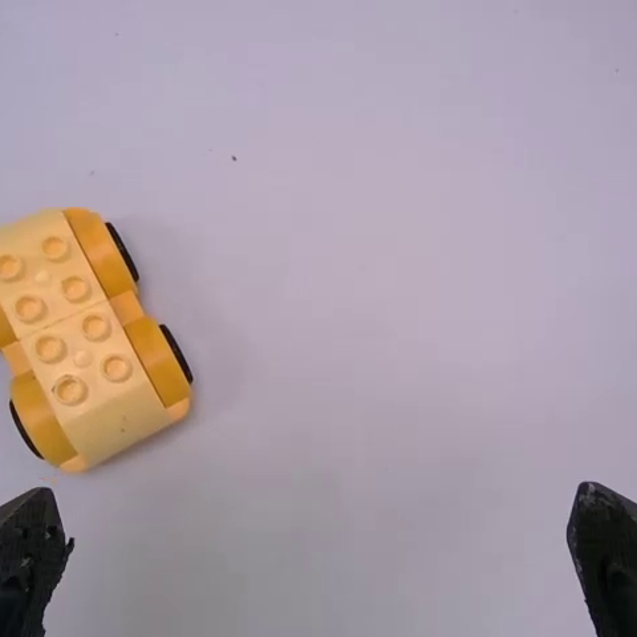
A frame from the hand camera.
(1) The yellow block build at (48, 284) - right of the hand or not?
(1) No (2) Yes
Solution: 1
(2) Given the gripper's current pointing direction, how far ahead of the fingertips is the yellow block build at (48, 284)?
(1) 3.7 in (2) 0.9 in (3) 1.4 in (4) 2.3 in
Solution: 1
